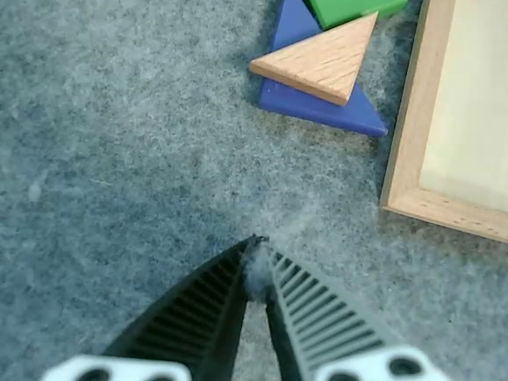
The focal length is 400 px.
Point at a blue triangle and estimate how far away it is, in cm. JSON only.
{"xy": [357, 116], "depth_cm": 13.9}
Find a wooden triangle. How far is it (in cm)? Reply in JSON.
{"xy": [320, 65], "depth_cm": 13.2}
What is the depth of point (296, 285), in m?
0.102
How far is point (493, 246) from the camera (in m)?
0.146
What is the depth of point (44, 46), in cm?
14.2
